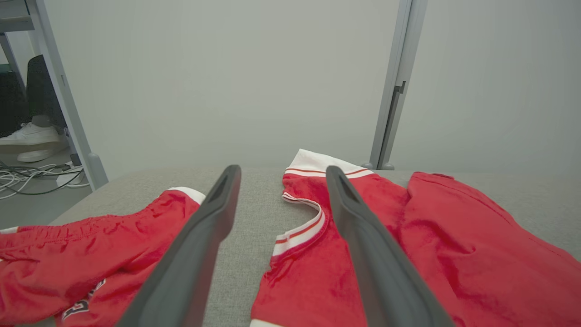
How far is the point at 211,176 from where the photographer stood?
411 mm

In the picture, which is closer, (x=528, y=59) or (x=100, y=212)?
(x=100, y=212)

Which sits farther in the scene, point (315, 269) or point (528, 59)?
point (528, 59)

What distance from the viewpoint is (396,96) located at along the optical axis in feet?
2.08

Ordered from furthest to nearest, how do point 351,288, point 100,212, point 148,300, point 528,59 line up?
1. point 528,59
2. point 100,212
3. point 351,288
4. point 148,300

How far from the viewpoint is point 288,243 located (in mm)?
219

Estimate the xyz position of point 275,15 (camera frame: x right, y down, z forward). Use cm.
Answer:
(-4.0, -36.1, 55.5)

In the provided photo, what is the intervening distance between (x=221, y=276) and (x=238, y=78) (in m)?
0.54

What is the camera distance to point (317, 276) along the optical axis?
211mm

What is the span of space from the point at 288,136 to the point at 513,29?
0.66 metres

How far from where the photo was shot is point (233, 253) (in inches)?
9.48

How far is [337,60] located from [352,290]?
0.55 metres

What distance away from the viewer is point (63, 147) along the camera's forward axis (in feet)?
3.85

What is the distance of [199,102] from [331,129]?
40.3 centimetres

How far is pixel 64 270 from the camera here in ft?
0.58

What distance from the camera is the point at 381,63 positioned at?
1.942 ft

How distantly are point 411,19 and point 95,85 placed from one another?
91.1 cm

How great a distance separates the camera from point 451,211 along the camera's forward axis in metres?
0.27

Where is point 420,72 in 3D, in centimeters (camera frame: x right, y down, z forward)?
(35.4, -23.3, 59.7)

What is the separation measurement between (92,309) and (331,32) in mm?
652

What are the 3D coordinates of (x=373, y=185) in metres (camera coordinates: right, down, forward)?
(0.130, 0.044, 0.349)

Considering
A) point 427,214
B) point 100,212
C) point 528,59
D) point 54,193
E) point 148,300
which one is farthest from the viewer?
point 54,193
